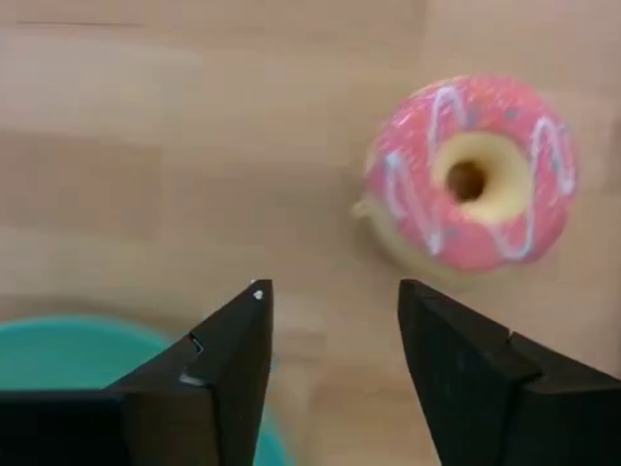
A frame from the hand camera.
Tell me the end-effector-frame translation to the pink-iced donut seen at x=471, y=175. I need it in cm. A rough figure will do.
Answer:
Go 6 centimetres right, 2 centimetres up and 7 centimetres forward.
